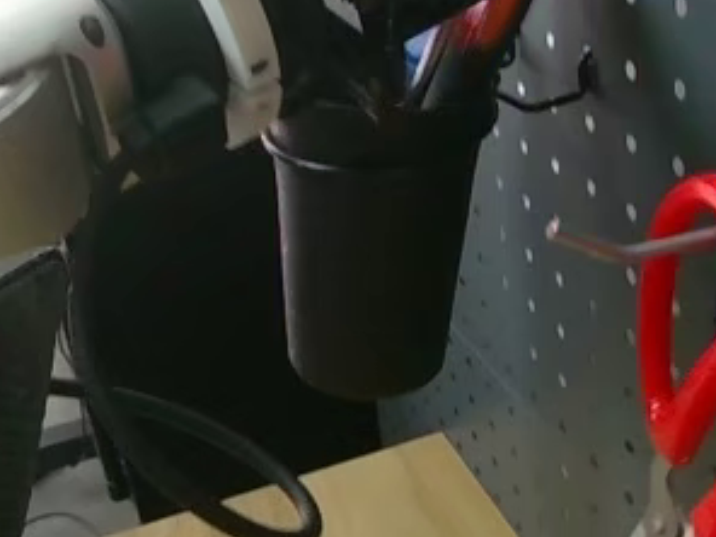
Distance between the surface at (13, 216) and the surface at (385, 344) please 7 in
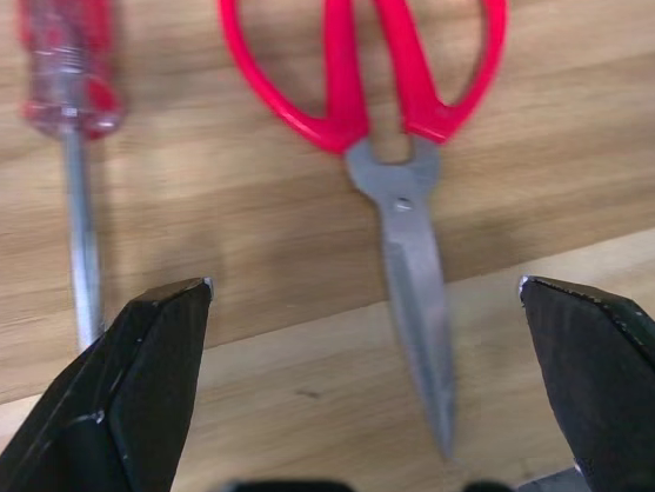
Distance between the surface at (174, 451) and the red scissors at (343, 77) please 4 in
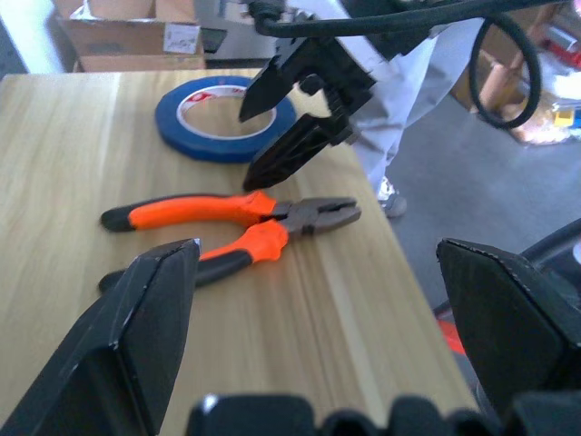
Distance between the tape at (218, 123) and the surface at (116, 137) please 3 in
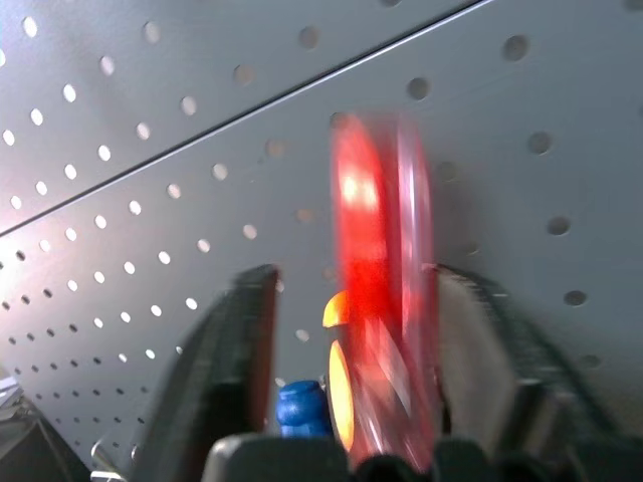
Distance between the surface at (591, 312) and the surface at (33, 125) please 9 in
